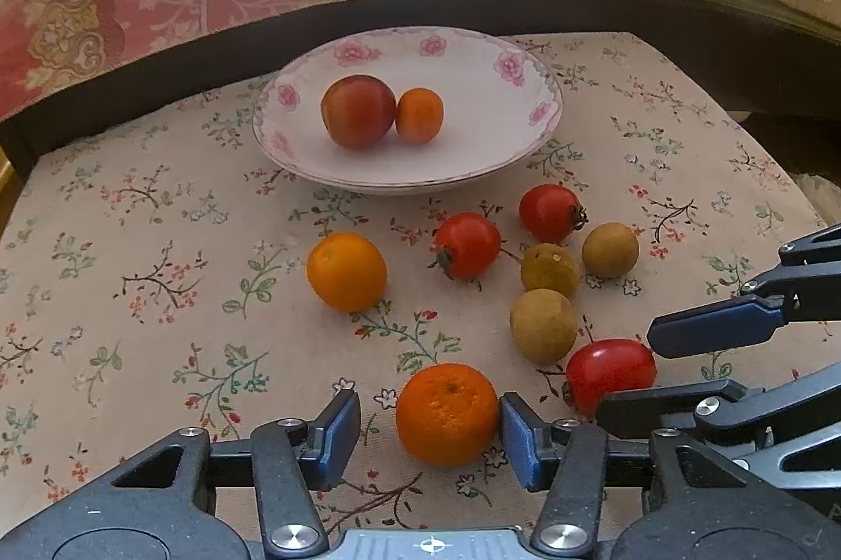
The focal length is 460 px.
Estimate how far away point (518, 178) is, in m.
0.245
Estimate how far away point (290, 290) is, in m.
0.204
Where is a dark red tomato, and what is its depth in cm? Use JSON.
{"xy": [601, 368], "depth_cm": 15.6}
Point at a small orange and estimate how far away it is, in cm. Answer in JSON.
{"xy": [448, 414], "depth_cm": 14.3}
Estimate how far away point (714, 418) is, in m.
0.100
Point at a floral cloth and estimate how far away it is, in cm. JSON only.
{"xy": [146, 301], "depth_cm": 20.0}
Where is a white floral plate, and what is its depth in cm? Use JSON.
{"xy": [502, 98], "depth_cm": 27.2}
